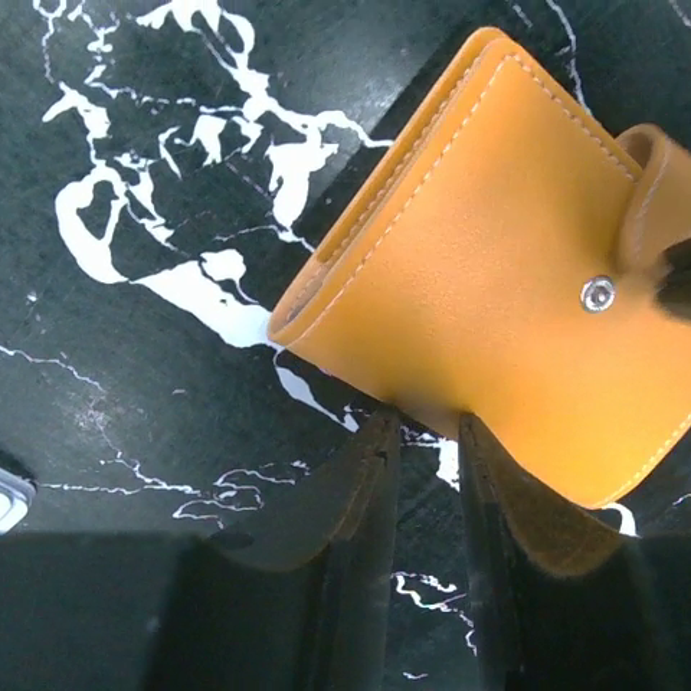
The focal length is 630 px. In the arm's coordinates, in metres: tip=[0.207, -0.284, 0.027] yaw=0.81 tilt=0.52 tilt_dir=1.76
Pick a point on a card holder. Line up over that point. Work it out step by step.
Card holder: pixel (511, 222)
Spot straight below the gripper: (425, 425)
Offset right in the image ≈ 0.017 m
Offset up in the image ≈ 0.049 m
Image right, in the arm's axes = (cos(yaw), sin(yaw)) = (cos(0.81), sin(0.81)) = (0.689, 0.724)
Image up, in the arm's axes = (-sin(yaw), cos(yaw)) = (-0.724, 0.689)
Move = offset right × image right + offset up × image up = 0.017 × (0.689, 0.724) + 0.049 × (-0.724, 0.689) = (-0.024, 0.046) m
Target = tip + move = (0.207, -0.284) + (-0.024, 0.046) = (0.183, -0.238) m
Length of the move = √((-0.024)² + 0.046²) = 0.052 m
Lined up before the move (within 0.02 m)? 0.052 ≥ 0.02, so no
